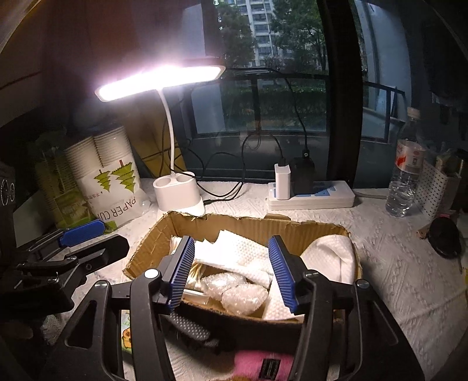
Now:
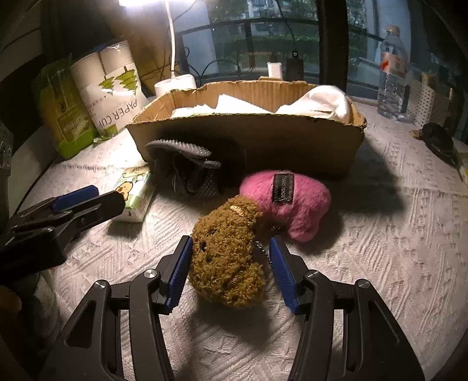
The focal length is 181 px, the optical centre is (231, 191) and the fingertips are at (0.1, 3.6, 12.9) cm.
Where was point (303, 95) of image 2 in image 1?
[310, 242]
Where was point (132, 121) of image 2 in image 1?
[129, 262]
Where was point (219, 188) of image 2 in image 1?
[215, 352]
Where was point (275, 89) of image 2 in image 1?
[280, 229]
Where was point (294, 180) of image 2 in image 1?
[280, 365]
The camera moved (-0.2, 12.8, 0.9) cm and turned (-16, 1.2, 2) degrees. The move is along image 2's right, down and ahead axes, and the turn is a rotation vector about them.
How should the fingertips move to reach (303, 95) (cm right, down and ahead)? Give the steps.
In image 1: (310, 242)
Lens distortion: too large to triangulate
Depth by eye ≈ 21.4 cm
Right of the camera ≈ 10.2 cm
Down from the camera ≈ -13.5 cm
Offset = (right, down, depth) − fingertips = (10.2, -13.5, 21.4) − (0.1, 3.6, 12.9) = (10.1, -17.1, 8.5) cm
Between the fingers? no
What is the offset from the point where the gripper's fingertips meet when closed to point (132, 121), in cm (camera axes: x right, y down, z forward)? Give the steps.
In image 1: (129, 262)
Lens distortion: too large to triangulate
Depth by eye ≈ 19.2 cm
Right of the camera ≈ -12.5 cm
Down from the camera ≈ -8.8 cm
Offset = (right, down, depth) − fingertips = (-12.5, -8.8, 19.2) − (0.1, 3.6, 12.9) = (-12.6, -12.4, 6.3) cm
Between the fingers? no
